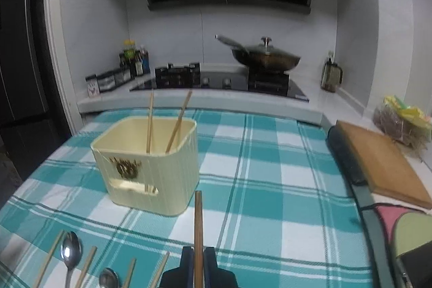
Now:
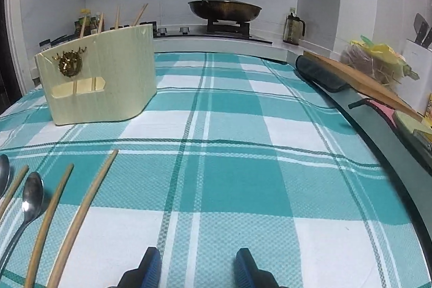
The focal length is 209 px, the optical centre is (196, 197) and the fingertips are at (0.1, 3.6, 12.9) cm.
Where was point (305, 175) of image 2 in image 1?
[296, 287]
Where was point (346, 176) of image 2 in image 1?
[330, 286]
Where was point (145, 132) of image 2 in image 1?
[188, 235]
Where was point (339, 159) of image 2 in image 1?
[331, 269]
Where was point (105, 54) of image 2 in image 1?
[157, 172]
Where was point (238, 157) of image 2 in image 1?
[252, 270]
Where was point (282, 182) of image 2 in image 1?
out of view
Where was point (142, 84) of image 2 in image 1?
[187, 185]
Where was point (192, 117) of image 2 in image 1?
[226, 222]
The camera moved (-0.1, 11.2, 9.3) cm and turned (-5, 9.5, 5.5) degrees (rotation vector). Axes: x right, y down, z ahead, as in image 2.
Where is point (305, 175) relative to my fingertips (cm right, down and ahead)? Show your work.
In image 1: (296, 287)
Lens distortion: too large to triangulate
Depth by eye ~ 18.5 cm
Right of the camera ~ 10.7 cm
Down from the camera ~ -2.2 cm
Offset = (right, down, depth) - fingertips = (10.7, -2.2, 18.5) - (0.1, 3.6, 12.9) = (10.6, -5.8, 5.6) cm
Is that point where the fingertips would close? no
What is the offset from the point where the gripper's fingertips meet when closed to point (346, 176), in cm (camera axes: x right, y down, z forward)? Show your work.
In image 1: (330, 286)
Lens distortion: too large to triangulate
Depth by eye ~ 18.6 cm
Right of the camera ~ 16.5 cm
Down from the camera ~ -2.3 cm
Offset = (right, down, depth) - fingertips = (16.5, -2.3, 18.6) - (0.1, 3.6, 12.9) = (16.4, -5.9, 5.7) cm
Is that point where the fingertips would close? no
